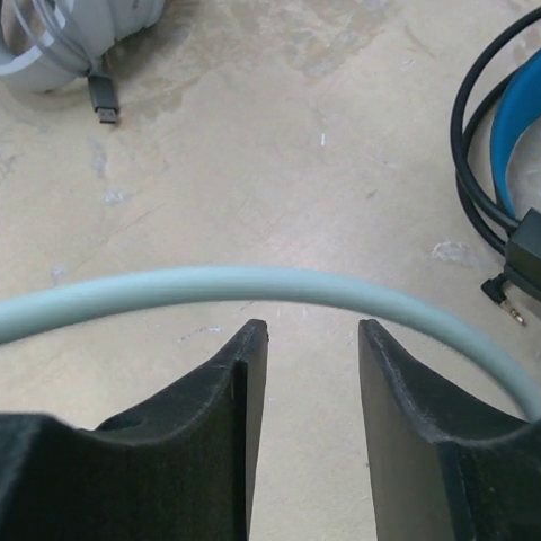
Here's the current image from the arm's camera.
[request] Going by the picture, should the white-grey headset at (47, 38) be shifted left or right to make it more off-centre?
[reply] Left.
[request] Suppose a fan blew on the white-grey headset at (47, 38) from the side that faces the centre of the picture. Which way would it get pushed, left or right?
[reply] Left.
